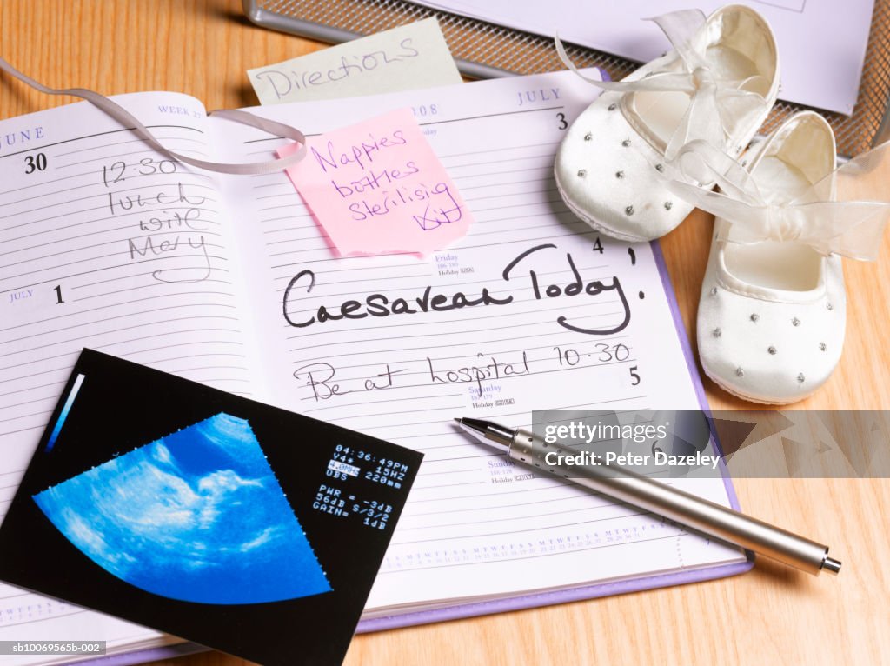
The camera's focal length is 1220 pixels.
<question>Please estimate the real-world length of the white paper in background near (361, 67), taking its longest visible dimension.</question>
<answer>About 0.076 m.</answer>
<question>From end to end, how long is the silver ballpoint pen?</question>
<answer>About 0.137 m.</answer>
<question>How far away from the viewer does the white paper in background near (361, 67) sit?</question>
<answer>About 0.468 m.</answer>
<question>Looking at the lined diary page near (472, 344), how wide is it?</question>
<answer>About 0.140 m.</answer>
